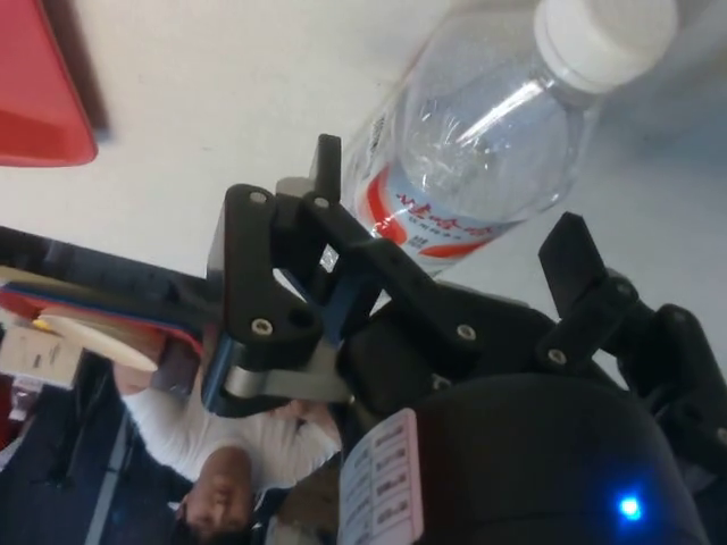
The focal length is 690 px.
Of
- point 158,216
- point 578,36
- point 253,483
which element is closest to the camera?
point 578,36

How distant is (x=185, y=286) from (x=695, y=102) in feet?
4.882

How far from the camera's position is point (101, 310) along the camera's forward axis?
45.72 inches

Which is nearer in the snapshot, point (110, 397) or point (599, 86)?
point (599, 86)

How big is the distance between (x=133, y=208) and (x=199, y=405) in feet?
4.661

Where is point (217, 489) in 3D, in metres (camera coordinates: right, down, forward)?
(-0.369, 0.511, 1.730)

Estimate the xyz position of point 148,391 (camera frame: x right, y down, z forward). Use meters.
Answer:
(-0.540, 0.264, 1.724)

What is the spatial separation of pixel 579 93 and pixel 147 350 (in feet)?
3.729

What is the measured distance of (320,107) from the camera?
30.6cm

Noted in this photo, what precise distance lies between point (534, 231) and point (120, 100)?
0.226 m

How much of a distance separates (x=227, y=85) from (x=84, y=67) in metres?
0.069

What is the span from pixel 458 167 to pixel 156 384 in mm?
1182

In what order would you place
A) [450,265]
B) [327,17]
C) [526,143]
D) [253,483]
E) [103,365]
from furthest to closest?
[103,365] → [253,483] → [450,265] → [327,17] → [526,143]

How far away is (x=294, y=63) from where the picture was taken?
278mm

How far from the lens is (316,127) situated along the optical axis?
1.067 feet

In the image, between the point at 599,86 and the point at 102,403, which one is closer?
the point at 599,86

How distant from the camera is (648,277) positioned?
0.413 meters

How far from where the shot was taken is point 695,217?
329mm

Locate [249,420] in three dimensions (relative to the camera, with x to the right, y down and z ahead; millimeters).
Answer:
(-317, 369, 1879)

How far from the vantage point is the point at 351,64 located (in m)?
0.270

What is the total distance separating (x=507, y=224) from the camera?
232mm

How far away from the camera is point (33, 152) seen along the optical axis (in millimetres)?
382

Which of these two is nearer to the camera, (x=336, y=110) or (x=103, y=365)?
(x=336, y=110)
